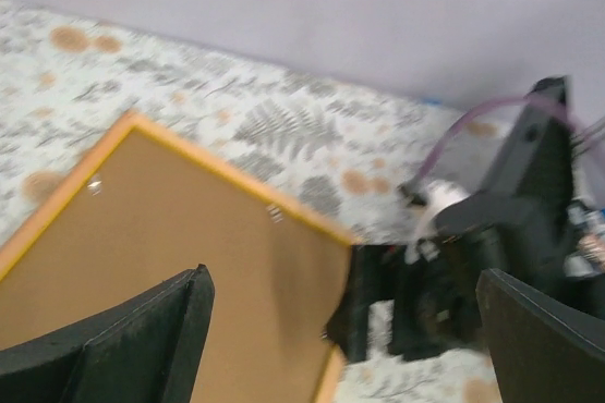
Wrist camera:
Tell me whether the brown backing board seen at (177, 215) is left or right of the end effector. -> Left, that's it.
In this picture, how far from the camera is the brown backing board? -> 51cm or so.
